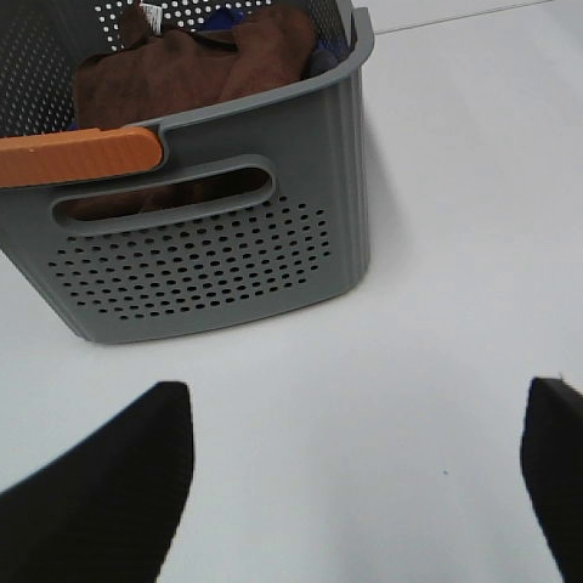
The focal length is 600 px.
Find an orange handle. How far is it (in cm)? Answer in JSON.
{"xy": [67, 156], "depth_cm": 29.1}
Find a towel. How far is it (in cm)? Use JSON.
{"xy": [188, 73], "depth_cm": 46.0}
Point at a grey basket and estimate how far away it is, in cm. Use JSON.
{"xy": [213, 255], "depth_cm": 37.8}
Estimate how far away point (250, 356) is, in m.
0.43
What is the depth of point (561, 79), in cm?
62.2
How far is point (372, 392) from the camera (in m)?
0.41
